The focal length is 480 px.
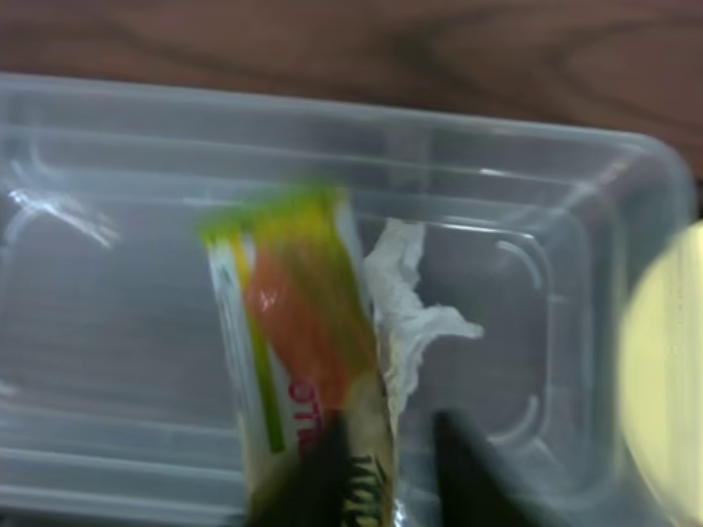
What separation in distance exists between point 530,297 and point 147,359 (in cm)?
20.1

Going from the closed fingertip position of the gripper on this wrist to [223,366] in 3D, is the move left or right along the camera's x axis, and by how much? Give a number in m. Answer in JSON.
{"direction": "left", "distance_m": 0.071}

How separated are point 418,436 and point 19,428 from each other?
0.657ft

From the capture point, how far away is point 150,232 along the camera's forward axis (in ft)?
0.877

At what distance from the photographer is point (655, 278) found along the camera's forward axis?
22.9 centimetres

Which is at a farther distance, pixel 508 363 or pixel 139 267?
pixel 139 267

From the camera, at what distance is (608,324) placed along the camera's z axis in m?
0.230

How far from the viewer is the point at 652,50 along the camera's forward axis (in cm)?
27.6

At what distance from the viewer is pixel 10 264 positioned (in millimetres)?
270

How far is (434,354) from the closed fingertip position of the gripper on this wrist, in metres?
0.147

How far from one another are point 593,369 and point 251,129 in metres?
0.227

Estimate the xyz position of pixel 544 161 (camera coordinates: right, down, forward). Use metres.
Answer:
(0.110, -0.058, 0.263)

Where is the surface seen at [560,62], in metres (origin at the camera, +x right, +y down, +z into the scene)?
(0.127, -0.122, 0.279)

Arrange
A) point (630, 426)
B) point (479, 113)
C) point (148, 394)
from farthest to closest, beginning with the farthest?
point (479, 113)
point (148, 394)
point (630, 426)

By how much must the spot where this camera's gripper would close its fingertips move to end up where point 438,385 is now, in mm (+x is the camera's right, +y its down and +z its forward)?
(37, 26, 137)

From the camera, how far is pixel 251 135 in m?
0.278

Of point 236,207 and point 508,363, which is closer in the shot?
point 508,363

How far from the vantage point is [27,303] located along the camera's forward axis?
26.4 centimetres

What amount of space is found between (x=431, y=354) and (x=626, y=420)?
0.332 feet

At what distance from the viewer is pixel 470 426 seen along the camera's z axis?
8.93 inches

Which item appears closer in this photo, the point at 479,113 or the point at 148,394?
the point at 148,394

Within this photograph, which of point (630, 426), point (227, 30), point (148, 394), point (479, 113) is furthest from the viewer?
point (227, 30)

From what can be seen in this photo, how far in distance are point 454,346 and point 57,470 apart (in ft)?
0.680

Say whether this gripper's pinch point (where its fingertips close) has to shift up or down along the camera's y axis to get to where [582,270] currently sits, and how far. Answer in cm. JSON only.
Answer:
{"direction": "up", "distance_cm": 3.1}

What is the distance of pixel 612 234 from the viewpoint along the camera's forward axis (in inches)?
9.62

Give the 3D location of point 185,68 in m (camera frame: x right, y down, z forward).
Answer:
(-0.100, -0.119, 0.296)

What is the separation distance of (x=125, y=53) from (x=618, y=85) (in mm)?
301
